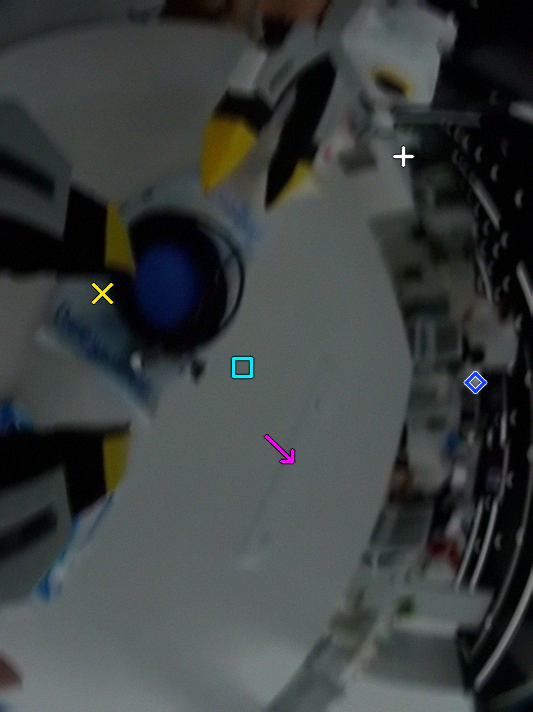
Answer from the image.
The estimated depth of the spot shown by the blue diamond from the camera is 105.6 inches.
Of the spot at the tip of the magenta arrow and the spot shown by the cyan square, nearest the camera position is the spot shown by the cyan square.
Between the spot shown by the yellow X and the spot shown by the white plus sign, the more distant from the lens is the spot shown by the white plus sign.
